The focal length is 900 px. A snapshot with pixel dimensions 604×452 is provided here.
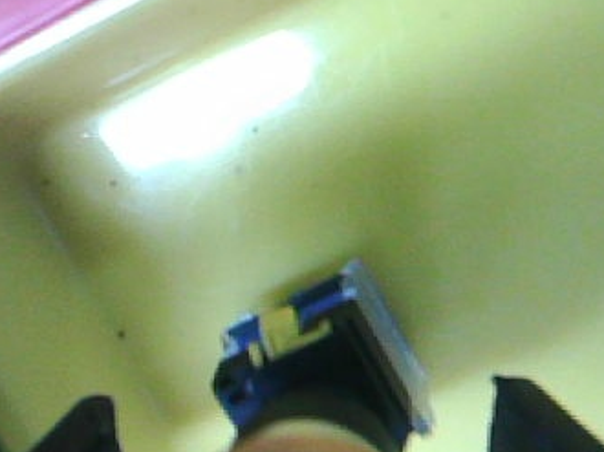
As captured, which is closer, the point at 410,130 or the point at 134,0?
the point at 134,0

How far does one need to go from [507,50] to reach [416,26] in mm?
18

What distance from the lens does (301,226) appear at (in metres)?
0.19

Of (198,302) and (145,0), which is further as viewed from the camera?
(198,302)

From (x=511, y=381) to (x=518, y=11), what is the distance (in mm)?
86

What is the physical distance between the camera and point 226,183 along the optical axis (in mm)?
187

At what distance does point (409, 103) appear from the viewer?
18.0 centimetres

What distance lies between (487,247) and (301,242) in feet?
0.13

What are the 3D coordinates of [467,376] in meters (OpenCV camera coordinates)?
(0.036, 0.032, 0.195)

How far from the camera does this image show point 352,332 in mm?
160

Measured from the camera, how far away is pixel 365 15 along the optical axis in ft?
0.58

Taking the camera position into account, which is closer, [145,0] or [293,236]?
[145,0]

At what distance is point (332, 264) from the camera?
190 millimetres

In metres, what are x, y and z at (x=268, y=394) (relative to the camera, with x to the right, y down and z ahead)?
(-0.006, 0.030, 0.160)

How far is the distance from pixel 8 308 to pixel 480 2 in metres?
0.11

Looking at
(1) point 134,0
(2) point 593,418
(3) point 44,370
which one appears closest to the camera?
(1) point 134,0

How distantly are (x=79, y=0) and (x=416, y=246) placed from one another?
8.3 centimetres

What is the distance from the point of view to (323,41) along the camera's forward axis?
0.582ft

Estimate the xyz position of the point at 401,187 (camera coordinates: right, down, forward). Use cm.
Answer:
(2.0, -0.8, 18.5)

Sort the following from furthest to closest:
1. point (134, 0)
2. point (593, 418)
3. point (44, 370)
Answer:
point (593, 418), point (44, 370), point (134, 0)

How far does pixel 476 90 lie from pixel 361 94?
0.075 ft

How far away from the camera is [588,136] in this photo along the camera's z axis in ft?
0.59

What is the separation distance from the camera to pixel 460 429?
0.20 meters
